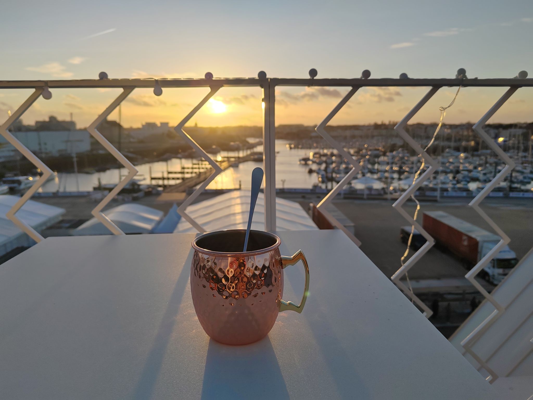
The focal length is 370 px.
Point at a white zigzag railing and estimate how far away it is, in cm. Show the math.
Pixel: (499, 232)
Opposite edges: (486, 379), (510, 89)
Size in the image = √((510 - 486)² + (379 - 89)²) = 291 px
True size ≈ 104.5 cm
Distance from the camera = focal length · true size / size in the image = 370 · 104.5 / 291 = 132.9 cm
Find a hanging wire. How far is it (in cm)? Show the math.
Pixel: (416, 177)
Opposite edges: (411, 301), (459, 86)
Size in the image = √((459 - 411)² + (301 - 86)²) = 220 px
True size ≈ 77.3 cm
Distance from the camera = focal length · true size / size in the image = 370 · 77.3 / 220 = 130.0 cm
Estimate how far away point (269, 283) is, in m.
0.647
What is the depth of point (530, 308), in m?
1.432
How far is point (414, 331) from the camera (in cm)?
71.6
